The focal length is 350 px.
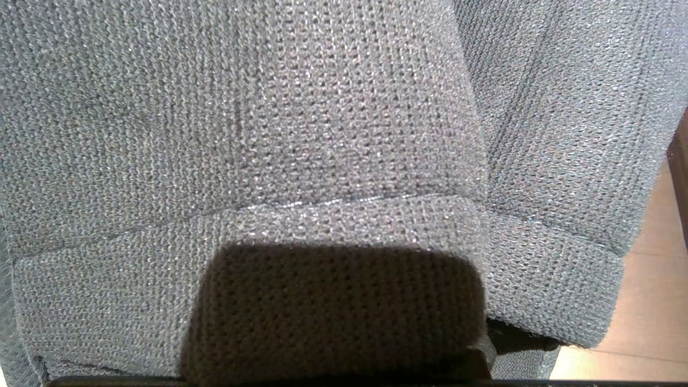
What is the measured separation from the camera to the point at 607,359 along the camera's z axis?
62.3cm

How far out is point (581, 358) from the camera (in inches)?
24.36

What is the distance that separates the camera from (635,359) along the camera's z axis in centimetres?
62.5

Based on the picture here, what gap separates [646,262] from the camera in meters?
0.689

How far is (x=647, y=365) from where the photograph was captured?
2.039 feet

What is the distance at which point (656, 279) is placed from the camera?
67.7cm
